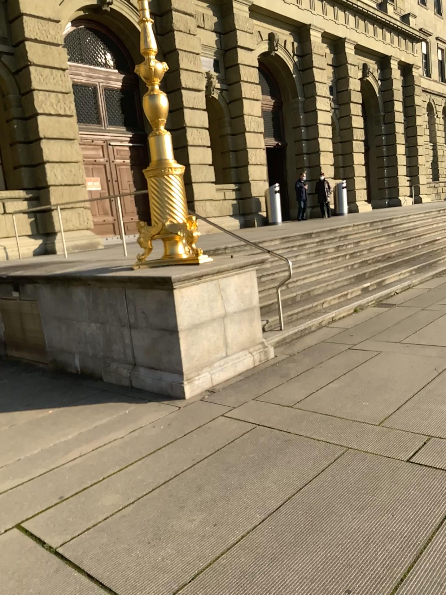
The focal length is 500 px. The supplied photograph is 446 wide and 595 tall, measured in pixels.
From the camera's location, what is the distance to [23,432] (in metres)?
3.94

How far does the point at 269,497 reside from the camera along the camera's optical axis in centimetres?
271

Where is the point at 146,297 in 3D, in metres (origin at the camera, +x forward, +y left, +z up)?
(4.75, 0.72, -0.06)

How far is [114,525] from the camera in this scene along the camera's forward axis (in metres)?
2.62

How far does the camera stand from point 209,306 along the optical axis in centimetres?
491

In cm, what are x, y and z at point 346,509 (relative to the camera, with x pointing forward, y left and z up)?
(253, -63, -111)

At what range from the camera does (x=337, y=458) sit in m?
3.06

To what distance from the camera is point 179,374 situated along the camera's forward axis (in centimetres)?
462

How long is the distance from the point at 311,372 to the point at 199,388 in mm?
1078

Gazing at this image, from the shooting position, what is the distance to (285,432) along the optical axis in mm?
3523

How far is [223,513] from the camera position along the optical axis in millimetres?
2613

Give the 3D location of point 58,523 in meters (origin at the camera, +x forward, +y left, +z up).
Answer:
(2.69, 0.89, -1.25)

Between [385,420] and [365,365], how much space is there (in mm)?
1242

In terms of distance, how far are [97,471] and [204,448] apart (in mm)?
715

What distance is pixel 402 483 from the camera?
270 cm

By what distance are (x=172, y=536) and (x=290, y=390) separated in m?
2.09

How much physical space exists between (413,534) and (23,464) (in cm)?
251
